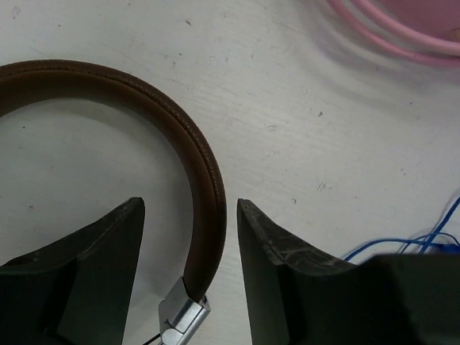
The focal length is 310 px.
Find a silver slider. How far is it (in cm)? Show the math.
Pixel: (182, 318)
Opposite edges: (158, 308), (192, 334)
Apparent size = √((192 − 158)² + (334 − 308)²) = 43 px
Physical size ≈ 2.1 cm
Depth = focal length × physical size / apparent size = 310 × 2.1 / 43 = 15.1 cm
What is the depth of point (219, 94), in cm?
17.9
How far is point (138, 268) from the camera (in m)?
0.185
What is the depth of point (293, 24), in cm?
18.0
